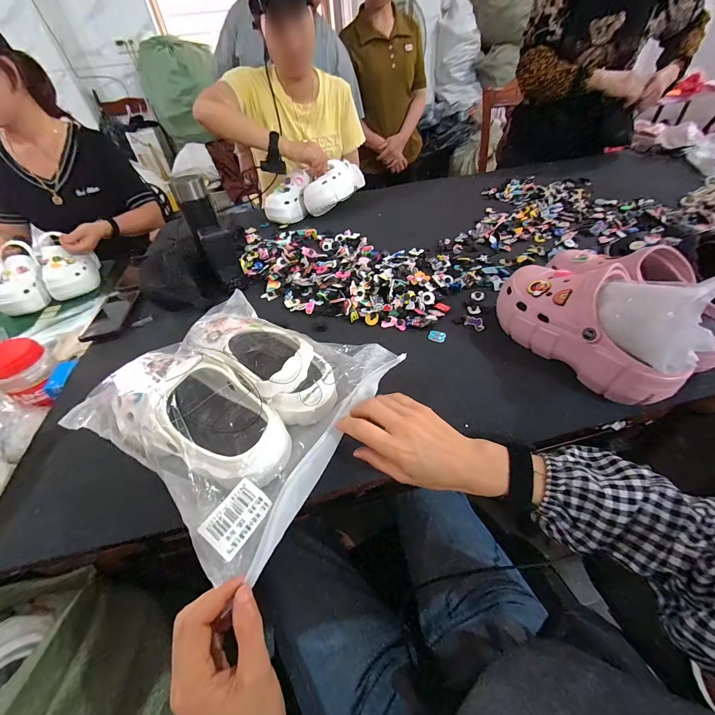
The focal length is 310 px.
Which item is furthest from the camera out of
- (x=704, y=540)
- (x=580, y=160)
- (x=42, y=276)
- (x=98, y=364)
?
(x=580, y=160)

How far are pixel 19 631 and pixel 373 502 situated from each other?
477 millimetres

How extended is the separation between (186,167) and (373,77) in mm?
1579

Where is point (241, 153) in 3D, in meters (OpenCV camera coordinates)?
(-0.501, -0.881, 1.340)

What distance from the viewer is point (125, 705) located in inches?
12.42

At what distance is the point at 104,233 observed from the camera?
37.27 inches

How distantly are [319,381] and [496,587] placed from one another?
0.42 metres

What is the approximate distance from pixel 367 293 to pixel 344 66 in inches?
45.26

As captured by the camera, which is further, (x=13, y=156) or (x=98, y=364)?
(x=13, y=156)

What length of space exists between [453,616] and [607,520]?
0.30m

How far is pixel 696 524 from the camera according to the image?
0.843 ft

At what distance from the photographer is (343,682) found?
0.43 metres

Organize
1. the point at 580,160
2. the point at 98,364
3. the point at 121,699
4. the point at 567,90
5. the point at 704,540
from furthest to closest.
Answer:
1. the point at 580,160
2. the point at 567,90
3. the point at 98,364
4. the point at 121,699
5. the point at 704,540

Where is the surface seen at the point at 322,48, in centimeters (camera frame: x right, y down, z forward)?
(-12.8, -113.4, 114.2)

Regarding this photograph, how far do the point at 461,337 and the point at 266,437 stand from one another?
1.145 ft

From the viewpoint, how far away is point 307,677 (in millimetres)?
446

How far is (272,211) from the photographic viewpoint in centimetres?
87.6

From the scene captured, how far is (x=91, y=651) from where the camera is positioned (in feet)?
1.05

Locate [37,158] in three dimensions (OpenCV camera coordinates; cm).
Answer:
(-95.8, -59.5, 93.2)

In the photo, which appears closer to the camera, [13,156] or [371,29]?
[13,156]

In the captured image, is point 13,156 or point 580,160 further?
point 580,160

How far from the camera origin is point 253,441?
0.32m

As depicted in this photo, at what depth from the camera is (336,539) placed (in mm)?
565
